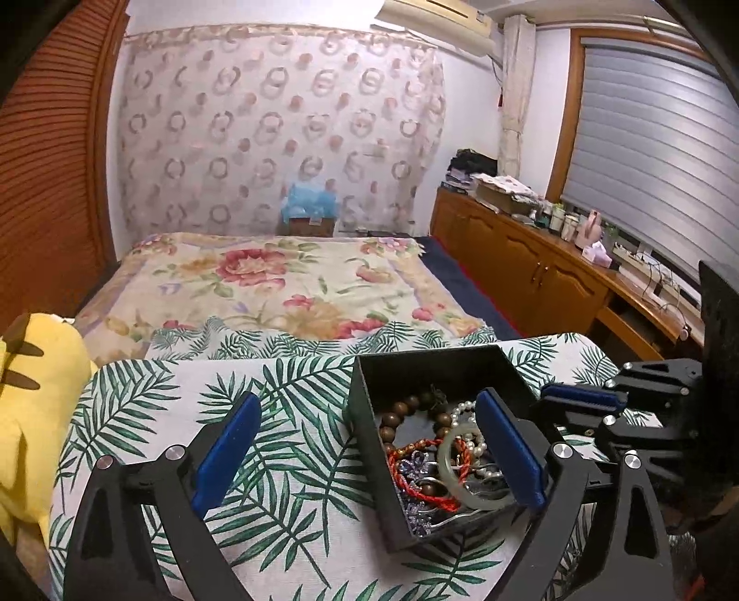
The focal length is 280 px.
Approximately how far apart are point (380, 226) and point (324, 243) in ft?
3.099

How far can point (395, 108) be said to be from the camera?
1.585 metres

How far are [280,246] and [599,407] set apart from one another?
1.183 meters

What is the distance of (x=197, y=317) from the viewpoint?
0.684 metres

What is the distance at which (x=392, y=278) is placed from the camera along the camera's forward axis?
106.4 centimetres

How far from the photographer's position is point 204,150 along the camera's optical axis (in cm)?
136.7

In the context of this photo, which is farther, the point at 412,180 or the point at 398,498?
the point at 412,180

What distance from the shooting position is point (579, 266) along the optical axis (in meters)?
1.053

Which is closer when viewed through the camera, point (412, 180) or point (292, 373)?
point (292, 373)

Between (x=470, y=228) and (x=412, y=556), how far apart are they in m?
1.911

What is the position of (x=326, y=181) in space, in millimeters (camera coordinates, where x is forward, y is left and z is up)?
(1794, 297, 913)

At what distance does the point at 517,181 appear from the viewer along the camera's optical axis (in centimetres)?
156.8

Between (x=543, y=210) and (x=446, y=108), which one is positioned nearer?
(x=543, y=210)

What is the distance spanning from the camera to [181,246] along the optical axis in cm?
96.6

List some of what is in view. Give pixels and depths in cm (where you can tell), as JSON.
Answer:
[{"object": "palm-leaf cloth", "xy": [277, 463], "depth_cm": 17.1}, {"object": "yellow plush toy", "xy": [33, 416]}, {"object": "red cord bracelet", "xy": [416, 463]}, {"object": "pale green bangle", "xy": [462, 467]}, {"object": "black box", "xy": [434, 370], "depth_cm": 21.7}]

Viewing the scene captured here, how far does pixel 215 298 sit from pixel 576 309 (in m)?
1.469

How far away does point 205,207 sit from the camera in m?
1.582

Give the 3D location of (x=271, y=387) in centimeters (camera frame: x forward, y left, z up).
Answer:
(22.4, 8.2, -6.1)
